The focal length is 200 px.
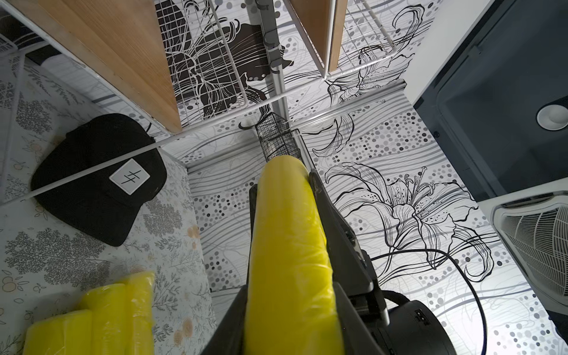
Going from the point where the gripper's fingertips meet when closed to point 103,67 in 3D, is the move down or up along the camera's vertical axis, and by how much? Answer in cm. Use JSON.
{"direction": "up", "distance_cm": 11.2}

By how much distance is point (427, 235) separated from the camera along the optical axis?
2.174ft

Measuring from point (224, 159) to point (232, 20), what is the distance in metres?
0.481

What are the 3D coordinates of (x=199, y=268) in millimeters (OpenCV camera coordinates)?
(-267, 255, 603)

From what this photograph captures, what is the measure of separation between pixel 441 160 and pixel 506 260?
1.122 feet

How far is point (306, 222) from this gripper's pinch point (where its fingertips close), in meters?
0.032

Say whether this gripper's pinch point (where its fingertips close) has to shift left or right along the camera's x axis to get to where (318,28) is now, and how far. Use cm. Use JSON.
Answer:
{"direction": "right", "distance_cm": 2.6}

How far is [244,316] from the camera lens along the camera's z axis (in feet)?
0.247

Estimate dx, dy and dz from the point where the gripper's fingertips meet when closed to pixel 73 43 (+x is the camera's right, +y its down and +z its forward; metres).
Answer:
(-0.111, -0.116, 0.008)

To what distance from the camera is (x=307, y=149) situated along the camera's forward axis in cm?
79.4

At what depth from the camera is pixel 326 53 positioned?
0.174 metres

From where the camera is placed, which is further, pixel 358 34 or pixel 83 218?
pixel 358 34

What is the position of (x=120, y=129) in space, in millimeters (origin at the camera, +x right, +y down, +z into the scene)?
(-302, -83, 360)

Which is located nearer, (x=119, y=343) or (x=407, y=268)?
(x=119, y=343)

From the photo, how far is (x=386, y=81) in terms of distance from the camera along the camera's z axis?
2.615 ft

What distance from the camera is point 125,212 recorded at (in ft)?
1.258

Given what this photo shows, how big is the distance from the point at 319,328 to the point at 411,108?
936 millimetres

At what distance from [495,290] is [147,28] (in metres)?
0.977

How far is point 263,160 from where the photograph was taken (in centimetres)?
79.6

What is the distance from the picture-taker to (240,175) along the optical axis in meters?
0.792

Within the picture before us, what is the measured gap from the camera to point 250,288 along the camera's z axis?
0.081 m

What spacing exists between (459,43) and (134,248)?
4.124 ft

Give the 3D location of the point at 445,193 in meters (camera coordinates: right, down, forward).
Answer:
(0.548, 0.048, 0.695)

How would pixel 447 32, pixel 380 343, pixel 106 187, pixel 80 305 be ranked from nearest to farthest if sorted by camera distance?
1. pixel 380 343
2. pixel 80 305
3. pixel 106 187
4. pixel 447 32

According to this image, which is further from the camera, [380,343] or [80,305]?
[80,305]

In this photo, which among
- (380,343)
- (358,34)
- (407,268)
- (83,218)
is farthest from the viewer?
(407,268)

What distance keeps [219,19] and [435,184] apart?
79.6 cm
